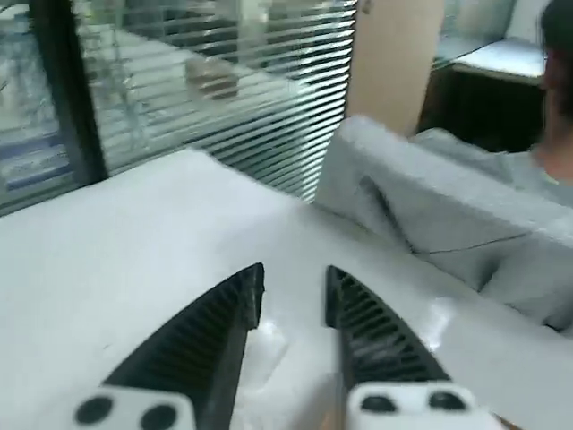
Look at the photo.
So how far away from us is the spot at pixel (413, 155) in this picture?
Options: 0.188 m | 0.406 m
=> 0.406 m
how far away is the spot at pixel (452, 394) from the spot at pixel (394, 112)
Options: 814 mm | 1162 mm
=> 1162 mm
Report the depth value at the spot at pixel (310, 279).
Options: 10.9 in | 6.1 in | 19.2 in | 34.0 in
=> 19.2 in
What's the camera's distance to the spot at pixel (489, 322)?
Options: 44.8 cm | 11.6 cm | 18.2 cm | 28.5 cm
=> 44.8 cm
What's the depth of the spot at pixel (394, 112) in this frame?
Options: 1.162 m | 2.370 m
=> 1.162 m
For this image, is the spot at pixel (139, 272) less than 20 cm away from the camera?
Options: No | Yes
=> No
